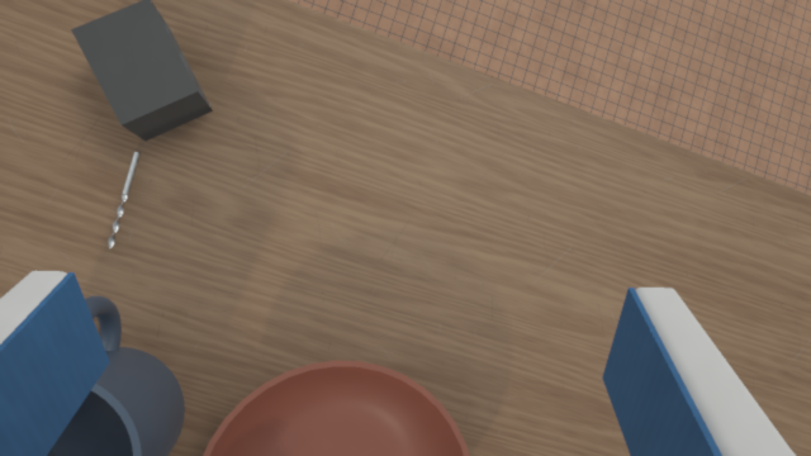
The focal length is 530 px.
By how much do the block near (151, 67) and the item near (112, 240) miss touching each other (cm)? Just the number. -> 0.7
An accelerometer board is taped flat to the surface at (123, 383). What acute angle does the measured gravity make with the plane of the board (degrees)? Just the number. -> 0
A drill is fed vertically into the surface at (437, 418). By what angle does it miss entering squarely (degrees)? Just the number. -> 62
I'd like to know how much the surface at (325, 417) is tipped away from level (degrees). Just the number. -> 2
